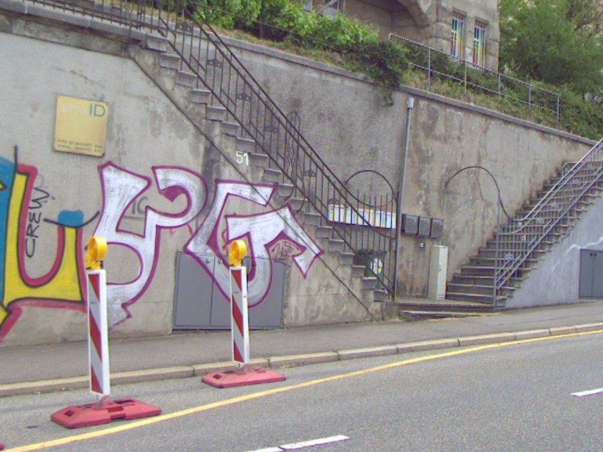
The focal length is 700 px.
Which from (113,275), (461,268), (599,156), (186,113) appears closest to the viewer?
(113,275)

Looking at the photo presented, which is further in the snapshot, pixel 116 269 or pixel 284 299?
pixel 284 299

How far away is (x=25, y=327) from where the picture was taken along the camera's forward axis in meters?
8.69

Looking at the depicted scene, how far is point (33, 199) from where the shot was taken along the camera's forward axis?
346 inches

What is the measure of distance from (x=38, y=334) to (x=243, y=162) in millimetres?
3852

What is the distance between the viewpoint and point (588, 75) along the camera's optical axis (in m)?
30.1

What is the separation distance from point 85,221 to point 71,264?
1.95 ft

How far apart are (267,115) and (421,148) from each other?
164 inches

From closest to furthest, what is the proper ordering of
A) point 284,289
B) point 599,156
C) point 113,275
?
point 113,275
point 284,289
point 599,156

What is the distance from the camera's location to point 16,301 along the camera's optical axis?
861cm

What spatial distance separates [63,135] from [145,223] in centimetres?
162

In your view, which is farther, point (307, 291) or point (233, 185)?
point (307, 291)

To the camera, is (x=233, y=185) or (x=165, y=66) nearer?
(x=165, y=66)

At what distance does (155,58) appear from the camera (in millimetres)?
9702

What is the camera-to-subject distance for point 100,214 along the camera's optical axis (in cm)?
928

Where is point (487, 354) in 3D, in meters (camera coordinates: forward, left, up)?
(9.64, -2.46, -1.65)

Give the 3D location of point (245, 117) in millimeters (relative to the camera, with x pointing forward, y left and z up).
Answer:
(10771, 881, 1608)

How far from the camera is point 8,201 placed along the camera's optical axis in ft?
28.1

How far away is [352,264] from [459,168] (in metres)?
5.22

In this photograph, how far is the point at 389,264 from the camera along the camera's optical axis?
12793 millimetres

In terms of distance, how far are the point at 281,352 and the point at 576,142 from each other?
1360 cm

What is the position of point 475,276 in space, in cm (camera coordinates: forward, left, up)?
(1561, -372, -104)

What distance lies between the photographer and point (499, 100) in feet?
58.2
